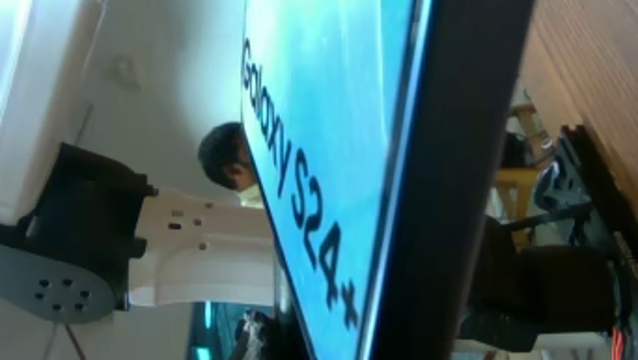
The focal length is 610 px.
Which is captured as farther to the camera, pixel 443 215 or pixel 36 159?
pixel 36 159

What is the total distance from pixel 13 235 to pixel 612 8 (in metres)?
0.441

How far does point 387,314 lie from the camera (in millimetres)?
63

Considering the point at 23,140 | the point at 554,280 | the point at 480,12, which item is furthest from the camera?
the point at 554,280

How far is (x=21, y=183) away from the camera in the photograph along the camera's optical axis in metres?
0.317

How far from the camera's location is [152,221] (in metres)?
0.375

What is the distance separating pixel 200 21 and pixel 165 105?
0.673 meters

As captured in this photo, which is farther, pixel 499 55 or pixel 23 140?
pixel 23 140

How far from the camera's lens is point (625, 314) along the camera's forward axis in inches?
16.30

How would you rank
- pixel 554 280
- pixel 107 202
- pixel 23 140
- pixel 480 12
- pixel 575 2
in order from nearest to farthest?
pixel 480 12 → pixel 23 140 → pixel 107 202 → pixel 554 280 → pixel 575 2

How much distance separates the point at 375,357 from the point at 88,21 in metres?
0.240

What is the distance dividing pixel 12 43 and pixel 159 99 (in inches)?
152.98

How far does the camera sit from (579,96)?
1.701 feet

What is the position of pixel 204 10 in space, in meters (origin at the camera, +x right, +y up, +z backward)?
(-0.694, 1.031, -3.598)

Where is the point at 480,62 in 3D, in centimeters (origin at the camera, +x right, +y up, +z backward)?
(1.5, 1.1, -5.5)

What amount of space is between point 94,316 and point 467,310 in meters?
0.242

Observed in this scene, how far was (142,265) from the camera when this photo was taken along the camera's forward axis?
1.196 ft

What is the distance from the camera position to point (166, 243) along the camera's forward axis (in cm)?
37.0

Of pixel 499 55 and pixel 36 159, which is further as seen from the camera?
pixel 36 159

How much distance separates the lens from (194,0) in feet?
11.696

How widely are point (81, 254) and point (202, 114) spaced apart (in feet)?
12.509

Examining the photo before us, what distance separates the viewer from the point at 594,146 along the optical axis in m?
0.498

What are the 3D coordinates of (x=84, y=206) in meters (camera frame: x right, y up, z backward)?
(-0.140, -0.015, -0.362)
